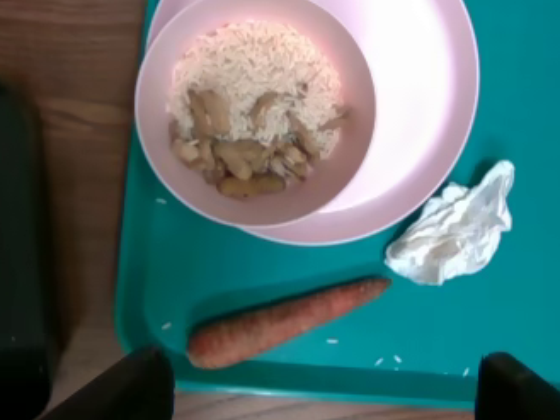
Q1. Find the distance between the crumpled white tissue at (x=451, y=225) and the orange carrot stick at (x=288, y=322). Answer in cm.
A1. Around 11.4cm, point to point.

Q2. Depth of the spot at (x=225, y=48) from the viewer? Answer in cm.
A2. I'd say 29.4cm.

Q3. So how far away from us is the crumpled white tissue at (x=451, y=225) in this picture? Answer in cm.
A3. 32.7cm.

Q4. quick q: the spot at (x=131, y=391) farther from cam than the wide pale pink bowl at (x=411, y=24)?
A4. Nope.

Q5. depth from camera for the orange carrot stick at (x=288, y=322)
Answer in cm.
A5. Around 33.2cm.

Q6. Estimate the distance from the camera to the spot at (x=45, y=75). Answer in cm.
A6. It's 31.3cm away.

Q7. I need the actual distance from the spot at (x=225, y=48) to the wide pale pink bowl at (x=411, y=24), not the on-screen one. Answer in cm.
A7. Approximately 10.8cm.

